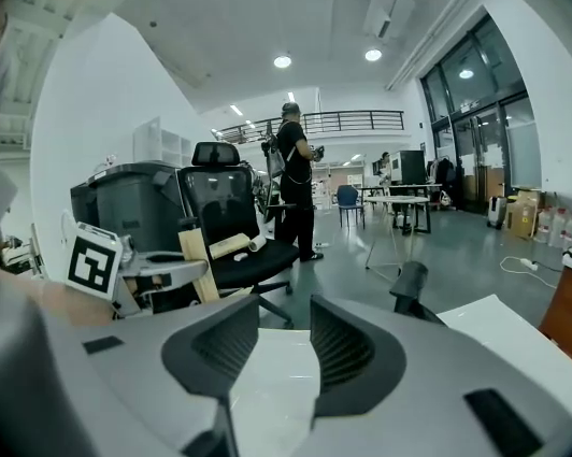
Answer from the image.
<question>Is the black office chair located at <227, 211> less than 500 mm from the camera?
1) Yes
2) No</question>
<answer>2) No</answer>
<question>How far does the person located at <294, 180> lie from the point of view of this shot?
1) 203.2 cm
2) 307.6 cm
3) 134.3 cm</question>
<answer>3) 134.3 cm</answer>
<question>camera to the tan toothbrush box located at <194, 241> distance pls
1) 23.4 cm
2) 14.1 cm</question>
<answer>1) 23.4 cm</answer>
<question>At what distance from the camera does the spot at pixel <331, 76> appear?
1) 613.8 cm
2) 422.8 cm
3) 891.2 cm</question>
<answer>2) 422.8 cm</answer>
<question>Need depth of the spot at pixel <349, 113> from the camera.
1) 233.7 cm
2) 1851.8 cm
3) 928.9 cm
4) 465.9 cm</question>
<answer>4) 465.9 cm</answer>
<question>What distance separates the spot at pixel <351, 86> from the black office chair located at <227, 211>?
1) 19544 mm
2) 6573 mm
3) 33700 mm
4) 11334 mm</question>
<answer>2) 6573 mm</answer>
